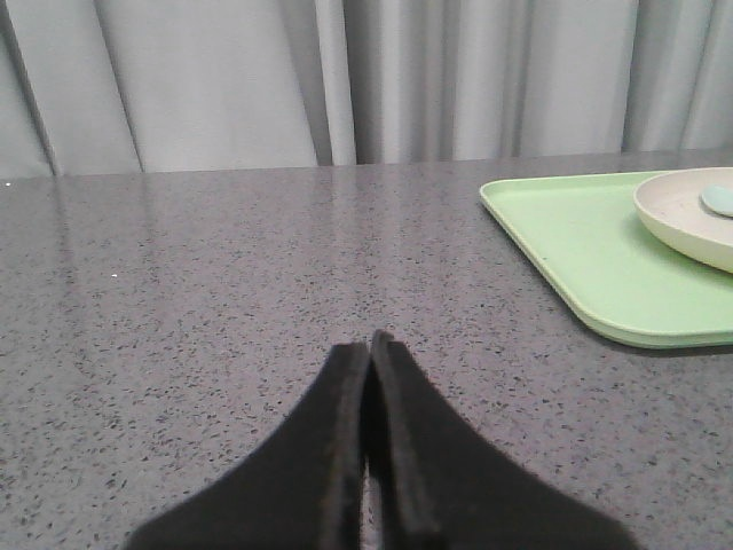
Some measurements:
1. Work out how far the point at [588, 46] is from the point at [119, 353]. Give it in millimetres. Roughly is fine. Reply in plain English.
Best guess: 551 mm.
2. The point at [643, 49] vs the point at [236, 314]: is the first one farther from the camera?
Yes
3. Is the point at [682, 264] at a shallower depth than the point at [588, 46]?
Yes
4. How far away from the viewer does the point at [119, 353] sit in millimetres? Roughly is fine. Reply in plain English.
The point at [119, 353] sits about 291 mm away.
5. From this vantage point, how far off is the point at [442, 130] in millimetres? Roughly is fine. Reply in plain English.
649 mm or so.
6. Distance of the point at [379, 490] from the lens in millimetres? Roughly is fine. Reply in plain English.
Approximately 91 mm.
